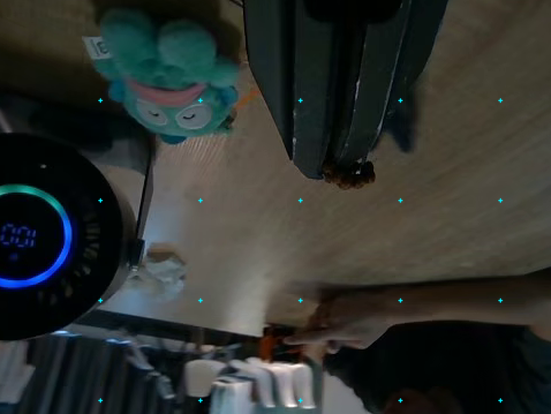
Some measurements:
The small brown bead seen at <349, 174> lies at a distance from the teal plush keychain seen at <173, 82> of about 18.7 centimeters.
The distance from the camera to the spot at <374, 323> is 69.1 centimeters.
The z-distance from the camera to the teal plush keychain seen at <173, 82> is 25.6 centimeters.
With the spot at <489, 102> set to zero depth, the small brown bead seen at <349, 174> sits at -20.5 centimeters.
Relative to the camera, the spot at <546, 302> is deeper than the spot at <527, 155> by 22.5 centimeters.
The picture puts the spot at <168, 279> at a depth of 75.1 centimeters.
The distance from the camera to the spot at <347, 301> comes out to 72.5 centimeters.
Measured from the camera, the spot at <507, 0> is 23.0 centimeters away.
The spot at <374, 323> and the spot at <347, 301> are 5.6 centimeters apart.
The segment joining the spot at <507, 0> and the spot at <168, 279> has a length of 63.9 centimeters.
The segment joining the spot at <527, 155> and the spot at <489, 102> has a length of 7.7 centimeters.
